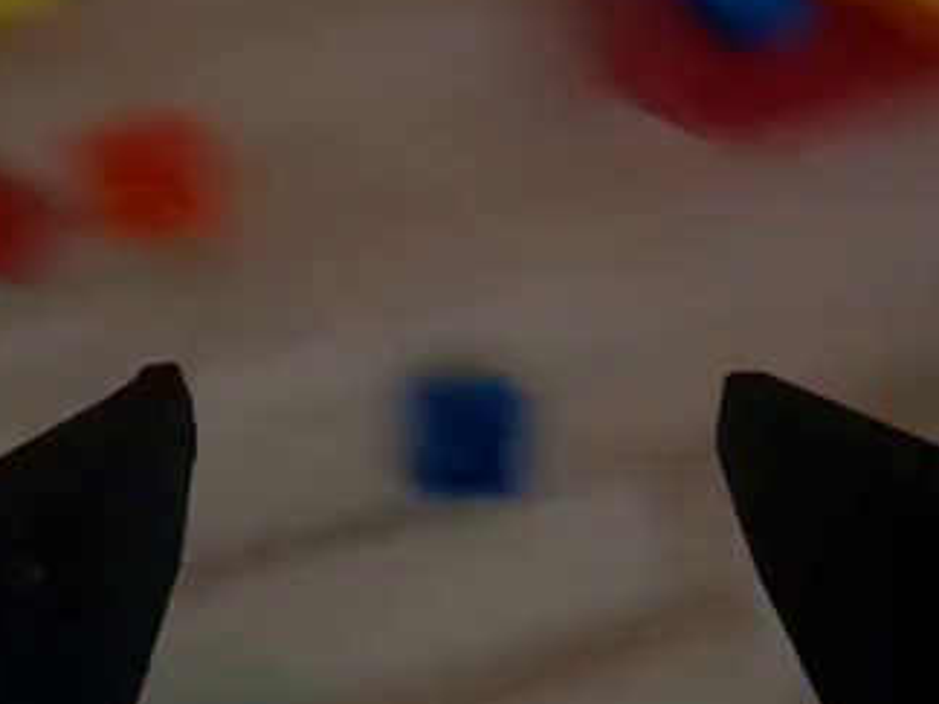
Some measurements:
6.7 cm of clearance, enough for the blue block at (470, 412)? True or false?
true
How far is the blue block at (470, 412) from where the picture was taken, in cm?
around 27.7 cm
